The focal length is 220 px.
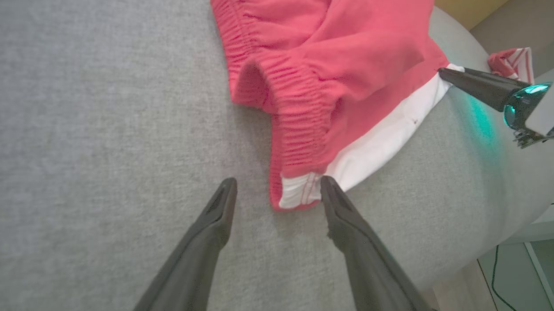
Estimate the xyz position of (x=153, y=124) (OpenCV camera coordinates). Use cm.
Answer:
(-6.0, -1.5, 10.5)

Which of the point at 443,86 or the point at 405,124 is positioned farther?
the point at 443,86

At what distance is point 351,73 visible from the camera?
9.7cm

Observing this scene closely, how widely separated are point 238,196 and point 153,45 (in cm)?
9.5

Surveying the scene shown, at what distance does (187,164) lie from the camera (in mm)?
106

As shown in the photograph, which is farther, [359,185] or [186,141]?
[359,185]

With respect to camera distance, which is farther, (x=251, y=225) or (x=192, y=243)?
(x=251, y=225)

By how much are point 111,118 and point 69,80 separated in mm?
26

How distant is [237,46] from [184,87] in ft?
0.125

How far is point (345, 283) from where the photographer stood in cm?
12.9

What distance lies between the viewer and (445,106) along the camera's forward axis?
234 mm

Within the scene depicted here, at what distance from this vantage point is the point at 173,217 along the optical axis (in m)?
0.098

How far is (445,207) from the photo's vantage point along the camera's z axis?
0.189 metres

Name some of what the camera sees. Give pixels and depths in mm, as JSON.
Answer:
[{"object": "garment", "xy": [330, 54], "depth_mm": 93}]

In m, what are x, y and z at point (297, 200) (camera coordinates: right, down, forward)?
(0.010, 0.022, 0.103)

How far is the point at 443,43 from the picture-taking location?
1.015 ft

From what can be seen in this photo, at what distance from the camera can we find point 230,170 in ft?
0.375

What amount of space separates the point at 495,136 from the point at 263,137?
0.342m
